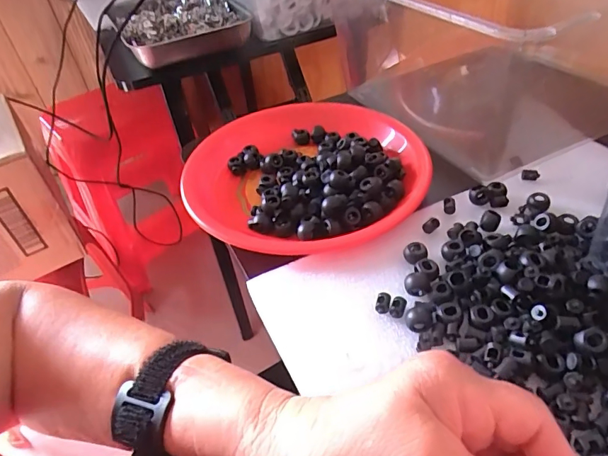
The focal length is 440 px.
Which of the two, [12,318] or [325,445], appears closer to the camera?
[325,445]

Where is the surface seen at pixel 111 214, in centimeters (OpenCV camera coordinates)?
(-47.0, -3.2, 109.2)

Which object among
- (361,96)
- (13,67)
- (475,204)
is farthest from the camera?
(13,67)

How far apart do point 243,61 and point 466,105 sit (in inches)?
13.62

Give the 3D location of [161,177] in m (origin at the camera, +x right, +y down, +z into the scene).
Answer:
(-0.470, -0.167, 1.469)

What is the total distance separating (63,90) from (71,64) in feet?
0.323

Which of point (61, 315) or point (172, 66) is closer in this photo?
point (61, 315)

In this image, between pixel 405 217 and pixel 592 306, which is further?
pixel 405 217

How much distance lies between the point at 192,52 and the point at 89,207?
56.3 centimetres

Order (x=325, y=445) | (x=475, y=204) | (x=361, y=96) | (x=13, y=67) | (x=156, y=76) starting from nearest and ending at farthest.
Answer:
(x=325, y=445)
(x=475, y=204)
(x=361, y=96)
(x=156, y=76)
(x=13, y=67)

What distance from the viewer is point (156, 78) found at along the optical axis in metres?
0.667

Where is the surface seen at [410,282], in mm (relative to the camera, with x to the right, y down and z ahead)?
(76, 38, 314)

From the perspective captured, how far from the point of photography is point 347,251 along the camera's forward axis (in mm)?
346

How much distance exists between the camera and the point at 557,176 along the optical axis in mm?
413

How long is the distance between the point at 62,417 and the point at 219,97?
65.4 cm

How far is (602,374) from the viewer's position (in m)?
0.252

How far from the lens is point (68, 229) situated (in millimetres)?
784

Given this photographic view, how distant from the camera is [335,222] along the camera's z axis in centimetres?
36.5

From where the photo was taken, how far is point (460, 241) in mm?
337

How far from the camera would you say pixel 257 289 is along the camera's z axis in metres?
0.341

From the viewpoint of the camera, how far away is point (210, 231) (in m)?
0.367

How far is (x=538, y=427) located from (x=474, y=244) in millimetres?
167

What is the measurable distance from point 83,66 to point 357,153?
1330mm
